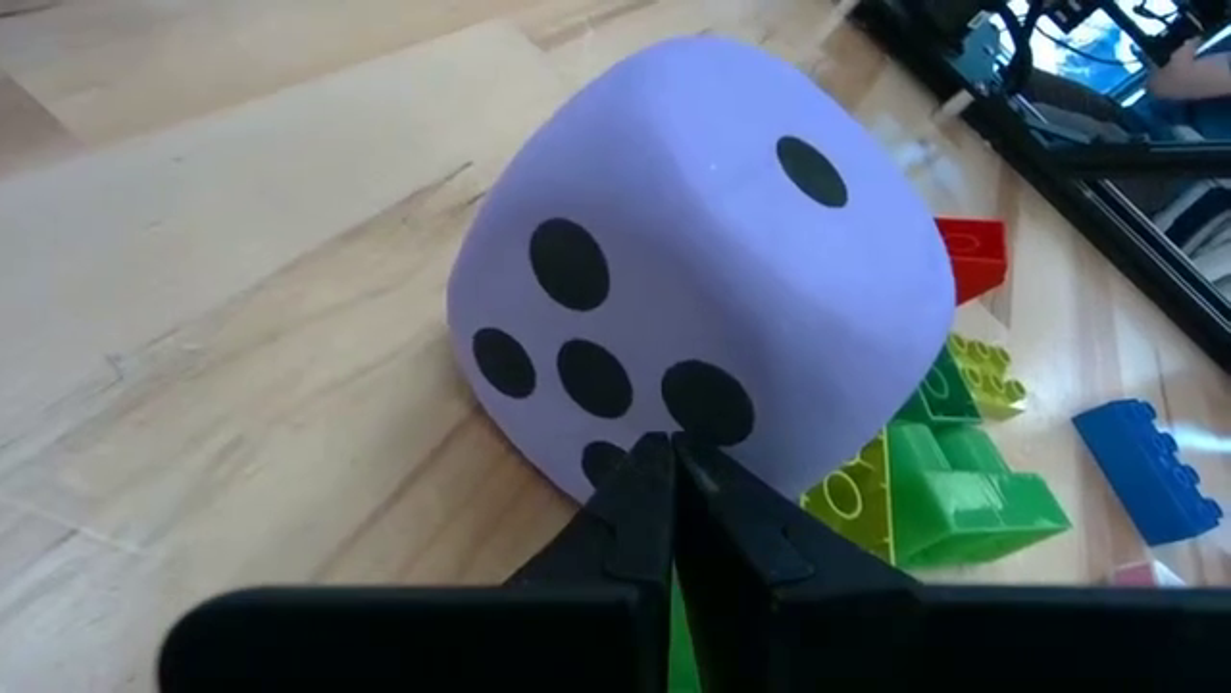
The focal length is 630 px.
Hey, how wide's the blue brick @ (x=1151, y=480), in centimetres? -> About 3.2 cm.
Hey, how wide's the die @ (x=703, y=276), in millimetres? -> roughly 99 mm
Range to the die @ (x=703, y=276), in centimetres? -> I'd say 9.4 cm.
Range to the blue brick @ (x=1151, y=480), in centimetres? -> Its depth is about 27.8 cm.
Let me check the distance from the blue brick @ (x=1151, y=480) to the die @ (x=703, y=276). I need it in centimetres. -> Straight line: 30.1 cm.
